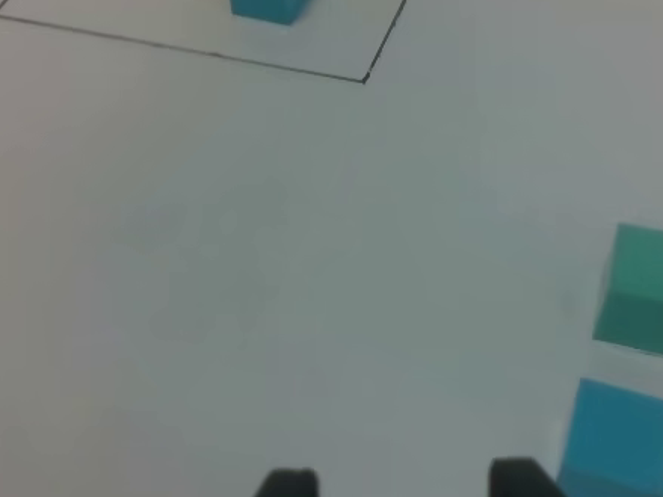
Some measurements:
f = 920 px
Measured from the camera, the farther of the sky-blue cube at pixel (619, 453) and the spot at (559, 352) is the spot at (559, 352).
